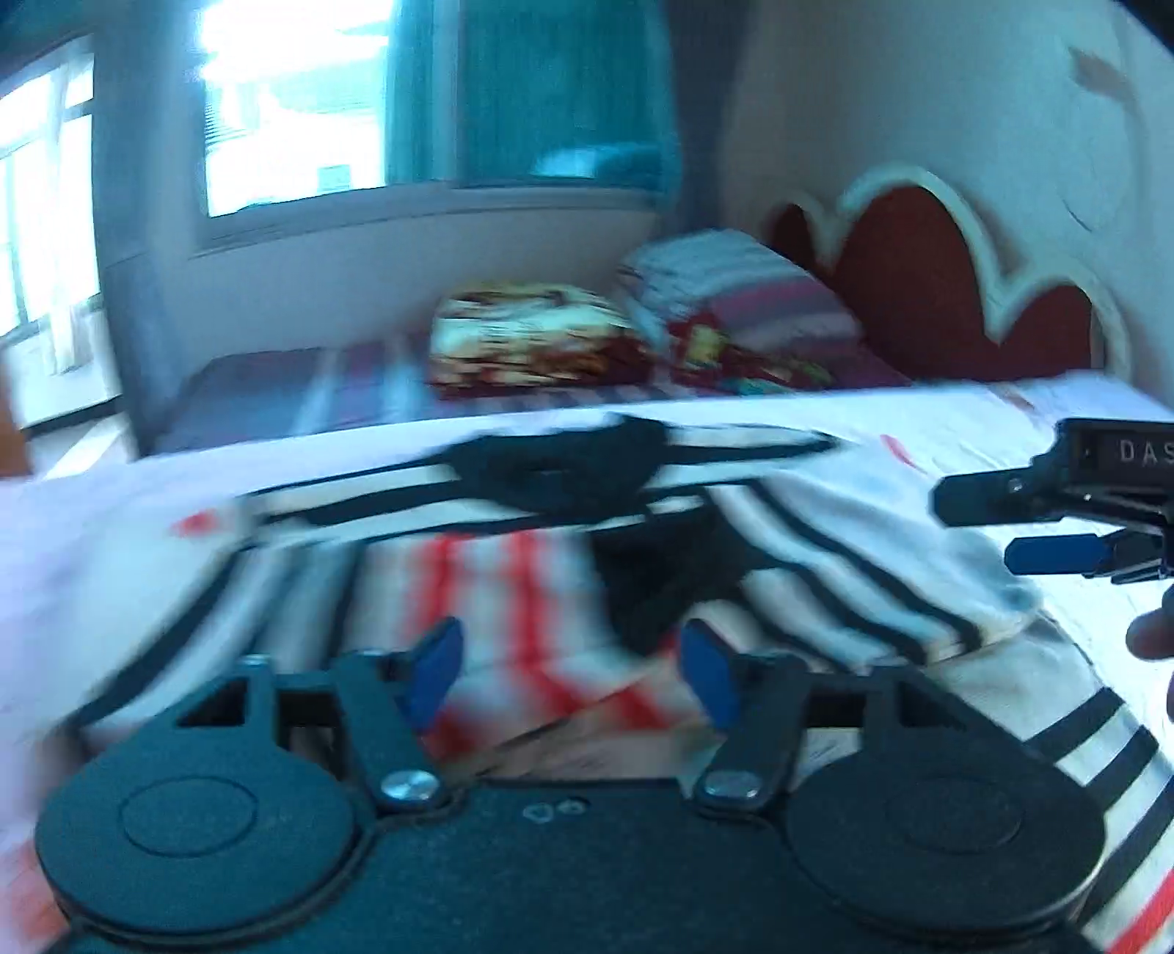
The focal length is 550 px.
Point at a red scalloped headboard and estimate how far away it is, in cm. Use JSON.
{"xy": [940, 287], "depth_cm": 114.5}
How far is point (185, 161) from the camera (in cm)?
116.2
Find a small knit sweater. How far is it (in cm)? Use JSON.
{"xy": [830, 558], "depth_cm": 24.9}
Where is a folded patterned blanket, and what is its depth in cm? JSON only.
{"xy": [529, 346], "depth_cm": 115.5}
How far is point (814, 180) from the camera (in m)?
1.581
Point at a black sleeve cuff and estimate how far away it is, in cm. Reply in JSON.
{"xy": [646, 595], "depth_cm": 22.6}
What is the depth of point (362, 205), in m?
1.479
